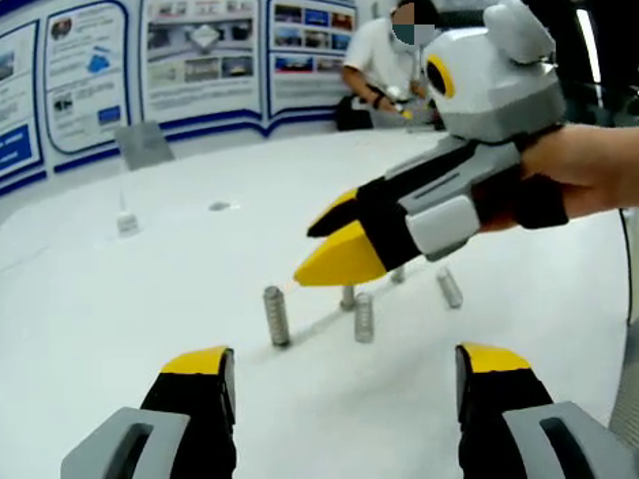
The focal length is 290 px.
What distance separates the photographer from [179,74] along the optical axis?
1656 mm

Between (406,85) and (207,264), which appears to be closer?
(207,264)

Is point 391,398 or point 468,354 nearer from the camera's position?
point 468,354

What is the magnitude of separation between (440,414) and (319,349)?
109 millimetres

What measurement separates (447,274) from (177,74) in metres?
2.173

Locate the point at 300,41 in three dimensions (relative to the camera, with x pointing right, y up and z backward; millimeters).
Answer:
(-192, 1679, -2043)

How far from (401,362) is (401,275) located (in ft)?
0.358

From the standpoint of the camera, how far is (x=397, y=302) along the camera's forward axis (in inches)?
10.56

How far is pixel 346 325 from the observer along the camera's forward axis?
0.247 metres

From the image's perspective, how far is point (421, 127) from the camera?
56.55 inches

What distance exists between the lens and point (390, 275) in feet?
1.013

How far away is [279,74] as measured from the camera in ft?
6.882

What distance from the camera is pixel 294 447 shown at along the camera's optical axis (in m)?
0.149

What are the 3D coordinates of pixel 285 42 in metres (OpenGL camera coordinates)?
(-0.313, 1.618, -1.983)

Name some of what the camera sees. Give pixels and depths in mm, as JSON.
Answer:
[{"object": "sprung pin", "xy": [278, 315], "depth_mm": 209}]

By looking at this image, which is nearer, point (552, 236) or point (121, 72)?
point (552, 236)

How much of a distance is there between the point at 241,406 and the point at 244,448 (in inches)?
1.37

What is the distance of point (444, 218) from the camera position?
124mm
